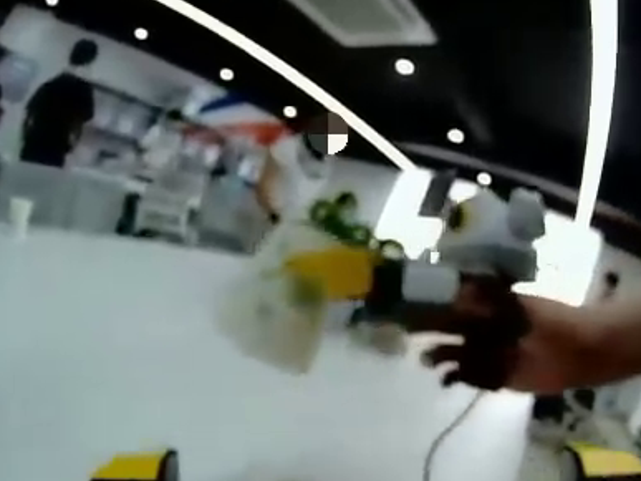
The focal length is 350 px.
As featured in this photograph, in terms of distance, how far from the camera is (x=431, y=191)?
2405 mm

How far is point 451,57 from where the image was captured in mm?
2781

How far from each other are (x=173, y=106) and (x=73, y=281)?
15.421 feet

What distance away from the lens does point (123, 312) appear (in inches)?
21.38

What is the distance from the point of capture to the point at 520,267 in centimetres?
22.5

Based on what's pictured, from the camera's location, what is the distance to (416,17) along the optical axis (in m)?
1.94

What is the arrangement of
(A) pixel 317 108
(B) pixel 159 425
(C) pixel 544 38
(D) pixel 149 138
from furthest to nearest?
(A) pixel 317 108, (D) pixel 149 138, (C) pixel 544 38, (B) pixel 159 425

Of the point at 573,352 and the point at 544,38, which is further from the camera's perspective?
the point at 544,38

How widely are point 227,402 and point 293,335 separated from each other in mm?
282

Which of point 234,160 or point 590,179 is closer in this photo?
point 590,179

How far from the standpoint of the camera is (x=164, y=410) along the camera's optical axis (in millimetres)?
348

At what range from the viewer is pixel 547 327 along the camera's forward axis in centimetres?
20.1

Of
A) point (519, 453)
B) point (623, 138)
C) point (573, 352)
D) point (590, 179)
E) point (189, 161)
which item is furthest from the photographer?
point (189, 161)

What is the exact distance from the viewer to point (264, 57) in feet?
11.62

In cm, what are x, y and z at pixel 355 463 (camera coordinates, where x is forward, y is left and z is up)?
(36.8, -3.8, -27.0)

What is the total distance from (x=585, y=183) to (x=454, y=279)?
13.142ft

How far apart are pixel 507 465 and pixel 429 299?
0.48m

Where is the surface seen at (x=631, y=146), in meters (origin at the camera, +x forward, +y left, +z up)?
(2.309, -2.874, 1.081)

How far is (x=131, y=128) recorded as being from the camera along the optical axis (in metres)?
4.12

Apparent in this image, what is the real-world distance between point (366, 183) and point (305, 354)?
611.4 cm

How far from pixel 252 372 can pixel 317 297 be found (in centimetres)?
38.0

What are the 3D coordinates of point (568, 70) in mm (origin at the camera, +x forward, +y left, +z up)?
(2072, -1881, 1480)

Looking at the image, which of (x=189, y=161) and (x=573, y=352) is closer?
(x=573, y=352)
